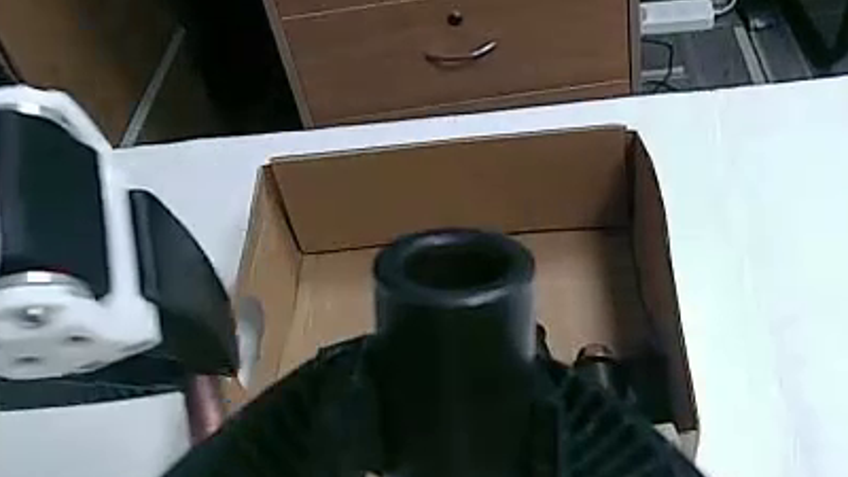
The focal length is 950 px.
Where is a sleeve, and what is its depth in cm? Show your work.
Pixel: (452, 342)
Endpoints: (382, 398), (542, 379)
Size in pixels = sqrt((542 - 382)**2 + (398 - 379)**2) = 161 px
Real size ~ 2.3 cm
Distance = focal length * real size / size in pixels = 950 * 2.3 / 161 = 13.6 cm
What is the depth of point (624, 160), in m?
0.488
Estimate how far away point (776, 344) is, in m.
0.451
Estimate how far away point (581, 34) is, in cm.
148.6
